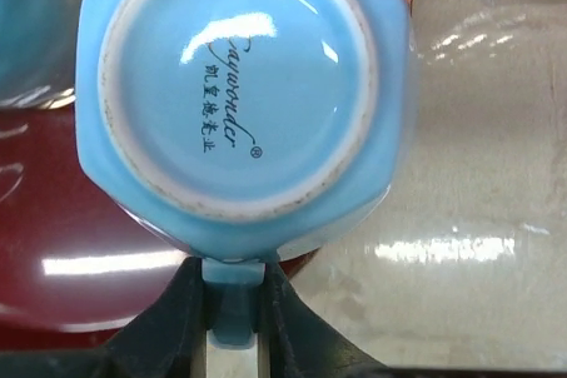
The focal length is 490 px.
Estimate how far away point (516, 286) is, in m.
0.218
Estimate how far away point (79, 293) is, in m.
0.234
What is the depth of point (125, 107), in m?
0.084
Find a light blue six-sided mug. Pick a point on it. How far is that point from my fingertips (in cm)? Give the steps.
Where the fingertips would meet: at (234, 271), depth ≈ 14.9 cm
Light blue six-sided mug: at (242, 79), depth ≈ 8.3 cm
Ahead = object depth − fingertip depth = 8.3 − 14.9 = -6.6 cm
Right of the fingertips ≈ 0.2 cm
Down from the fingertips ≈ -4.0 cm
Total distance = √(ahead² + right² + down²) = √((-6.6)² + 0.2² + (-4.0)²) = 7.7 cm
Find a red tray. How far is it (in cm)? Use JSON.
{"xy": [16, 292], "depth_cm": 23.7}
